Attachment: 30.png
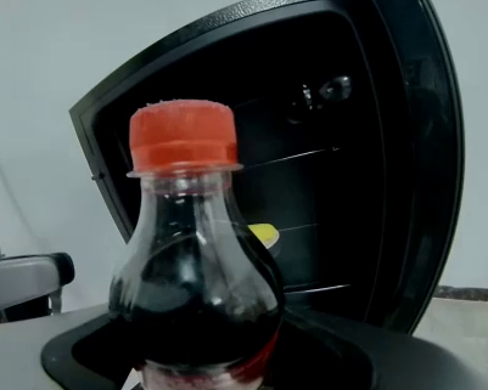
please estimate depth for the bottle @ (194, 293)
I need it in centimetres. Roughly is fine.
7 centimeters
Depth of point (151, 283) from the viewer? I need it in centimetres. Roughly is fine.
7 centimeters
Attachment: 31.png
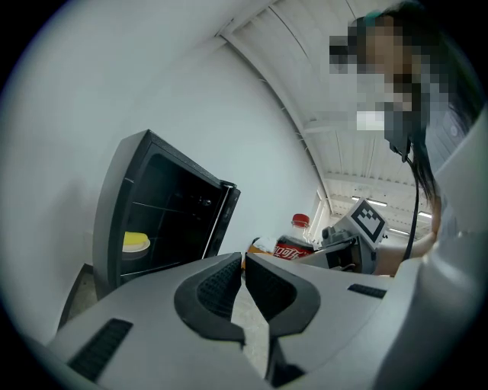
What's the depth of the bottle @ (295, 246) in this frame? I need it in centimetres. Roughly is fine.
15 centimeters
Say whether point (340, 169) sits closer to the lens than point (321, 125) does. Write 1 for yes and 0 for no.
0
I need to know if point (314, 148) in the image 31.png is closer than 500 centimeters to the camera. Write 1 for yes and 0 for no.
1
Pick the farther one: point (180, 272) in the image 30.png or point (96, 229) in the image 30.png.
point (96, 229) in the image 30.png
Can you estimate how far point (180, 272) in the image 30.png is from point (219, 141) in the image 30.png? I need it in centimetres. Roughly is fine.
6 centimeters
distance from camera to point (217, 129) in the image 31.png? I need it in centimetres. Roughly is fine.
102 centimeters
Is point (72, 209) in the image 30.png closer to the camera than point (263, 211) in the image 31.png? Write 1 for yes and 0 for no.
1
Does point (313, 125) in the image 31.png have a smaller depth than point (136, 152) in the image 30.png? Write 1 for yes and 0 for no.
0
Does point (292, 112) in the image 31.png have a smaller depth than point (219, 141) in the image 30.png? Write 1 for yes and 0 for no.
0
